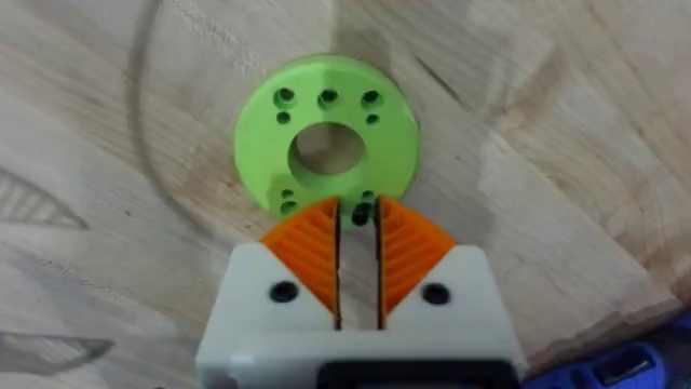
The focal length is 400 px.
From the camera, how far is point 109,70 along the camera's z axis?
0.183m

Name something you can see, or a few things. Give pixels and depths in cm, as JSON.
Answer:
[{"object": "green disc", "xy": [394, 129], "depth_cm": 17.9}]

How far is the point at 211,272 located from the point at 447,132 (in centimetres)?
16.4

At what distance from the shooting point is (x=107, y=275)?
24.5 cm

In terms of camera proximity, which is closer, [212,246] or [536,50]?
[536,50]

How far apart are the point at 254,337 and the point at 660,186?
232mm

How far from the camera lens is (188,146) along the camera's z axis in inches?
7.98

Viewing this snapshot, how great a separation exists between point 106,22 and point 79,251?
138mm

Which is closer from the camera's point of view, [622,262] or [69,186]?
[69,186]

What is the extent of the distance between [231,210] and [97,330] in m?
0.143

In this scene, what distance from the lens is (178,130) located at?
198 mm

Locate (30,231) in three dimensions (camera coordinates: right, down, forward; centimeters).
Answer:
(-18.4, 2.5, 22.7)

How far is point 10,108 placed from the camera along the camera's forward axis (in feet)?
0.626

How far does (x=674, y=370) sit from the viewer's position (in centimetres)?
25.1

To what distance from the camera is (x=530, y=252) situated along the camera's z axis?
243 millimetres

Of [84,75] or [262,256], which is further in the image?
[84,75]

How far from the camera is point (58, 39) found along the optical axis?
176 millimetres

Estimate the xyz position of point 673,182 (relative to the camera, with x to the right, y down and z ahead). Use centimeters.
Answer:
(18.0, -0.3, 22.0)
